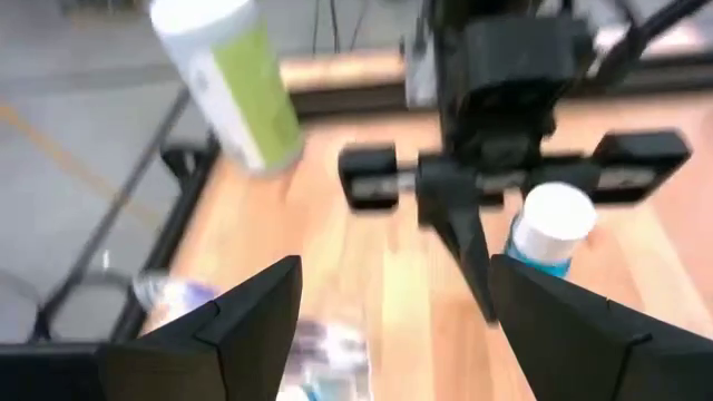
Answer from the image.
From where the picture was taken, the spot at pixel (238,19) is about 34.2 centimeters away.
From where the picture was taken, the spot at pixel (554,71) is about 15.6 centimeters away.
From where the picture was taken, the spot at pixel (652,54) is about 47.6 centimeters away.
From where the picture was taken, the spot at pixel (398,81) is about 53.3 centimeters away.
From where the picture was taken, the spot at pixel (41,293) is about 146.5 centimeters away.
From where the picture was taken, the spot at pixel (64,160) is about 202.0 centimeters away.
